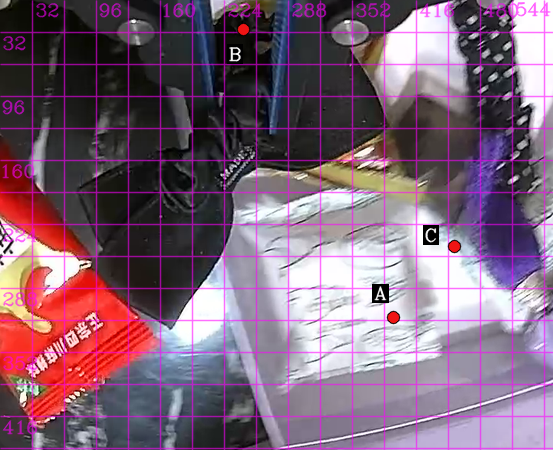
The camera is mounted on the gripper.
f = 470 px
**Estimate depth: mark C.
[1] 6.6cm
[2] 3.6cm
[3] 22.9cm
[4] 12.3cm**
3

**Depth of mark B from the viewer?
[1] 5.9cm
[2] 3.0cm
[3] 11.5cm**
3

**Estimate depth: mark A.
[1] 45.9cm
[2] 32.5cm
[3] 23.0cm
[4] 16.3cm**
3

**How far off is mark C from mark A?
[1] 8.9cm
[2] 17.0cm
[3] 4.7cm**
3

